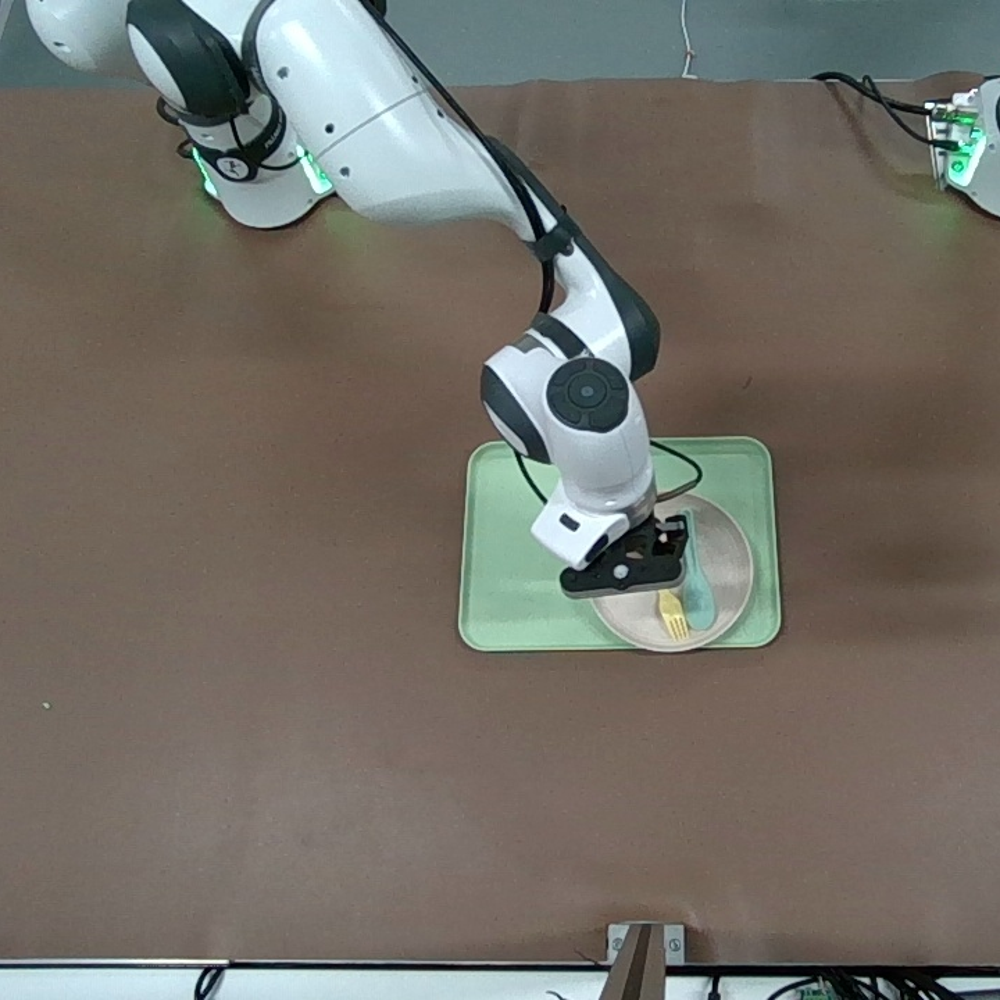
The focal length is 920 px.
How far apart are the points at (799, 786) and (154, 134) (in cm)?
129.9
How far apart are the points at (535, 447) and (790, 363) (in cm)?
51.5
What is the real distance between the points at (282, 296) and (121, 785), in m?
0.66
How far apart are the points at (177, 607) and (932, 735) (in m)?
0.91
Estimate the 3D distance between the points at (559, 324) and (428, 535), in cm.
41.6
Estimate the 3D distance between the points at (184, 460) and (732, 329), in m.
0.74
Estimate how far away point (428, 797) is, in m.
1.03
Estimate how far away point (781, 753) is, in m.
1.03
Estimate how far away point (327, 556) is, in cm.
113.1
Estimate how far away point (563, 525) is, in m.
0.87
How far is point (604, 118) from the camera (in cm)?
134.9
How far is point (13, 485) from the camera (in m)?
1.17
